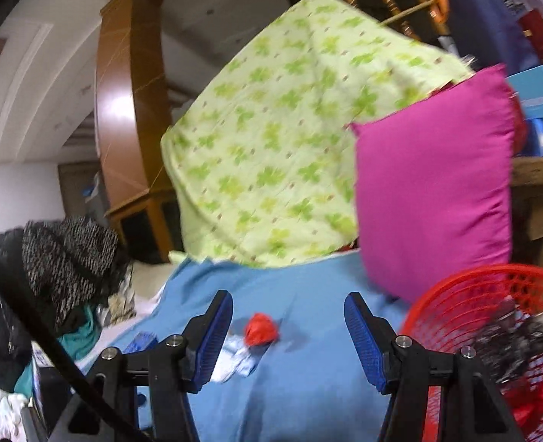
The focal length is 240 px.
Say the depth of pixel (423, 71). (in centimetres)
Maybe 41.6 centimeters.

Which would the camera see as farther away: pixel (416, 218) or pixel (188, 229)?
Pixel (188, 229) is farther.

the depth at pixel (280, 143) (centimetres)?
That's 105.3 centimeters.

How far back from the lens is pixel (378, 85) (centimetres)?
Looks like 55.0 centimeters.

Depth of pixel (338, 265) from the viewer (centimetres)?
I'd estimate 68.5 centimeters.

How far does pixel (188, 147) lie from the point of view of this shot (centimetres)?
Pixel (188, 147) sits about 117.9 centimeters away.

Find the real distance, not the image one, between pixel (378, 85) and pixel (423, 71). (in centimetres)
Close to 15.5 centimeters.

